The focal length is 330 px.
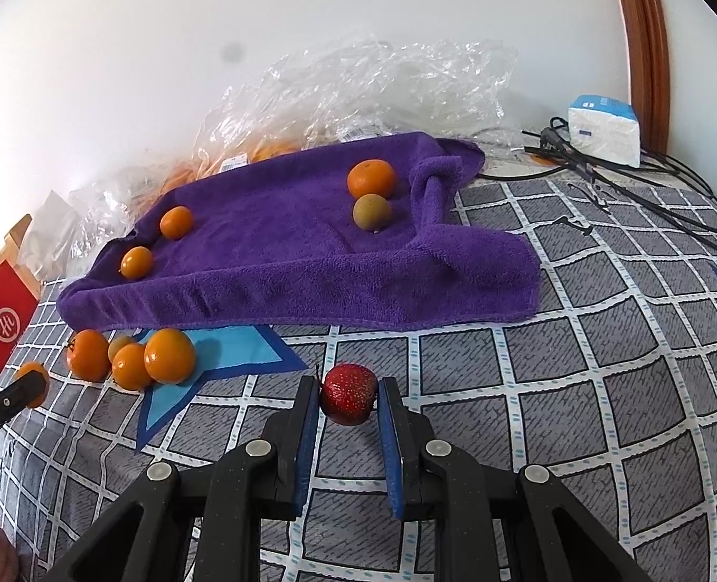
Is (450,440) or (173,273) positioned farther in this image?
(173,273)

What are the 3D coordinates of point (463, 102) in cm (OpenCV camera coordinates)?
(12.9, -23.1, 33.4)

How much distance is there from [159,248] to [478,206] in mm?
324

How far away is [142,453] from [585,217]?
325 mm

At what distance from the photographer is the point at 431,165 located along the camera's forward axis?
0.683 feet

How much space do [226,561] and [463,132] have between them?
1.344 feet

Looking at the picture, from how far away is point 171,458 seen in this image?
0.131 m

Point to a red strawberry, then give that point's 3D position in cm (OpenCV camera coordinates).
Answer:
[350,400], at (-0.3, 3.9, 11.1)

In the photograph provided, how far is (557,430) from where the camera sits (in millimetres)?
105

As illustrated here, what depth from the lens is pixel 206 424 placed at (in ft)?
0.480

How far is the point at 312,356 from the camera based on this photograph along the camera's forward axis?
0.551ft

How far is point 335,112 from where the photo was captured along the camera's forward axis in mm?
370

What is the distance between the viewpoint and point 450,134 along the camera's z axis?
1.127 ft

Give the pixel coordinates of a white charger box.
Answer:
(603,130)

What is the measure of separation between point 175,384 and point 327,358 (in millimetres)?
100

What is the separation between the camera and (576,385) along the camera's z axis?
0.375 ft

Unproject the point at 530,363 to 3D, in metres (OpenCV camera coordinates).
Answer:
(0.079, 0.033, 0.132)

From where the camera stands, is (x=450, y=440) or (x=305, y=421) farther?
(x=450, y=440)
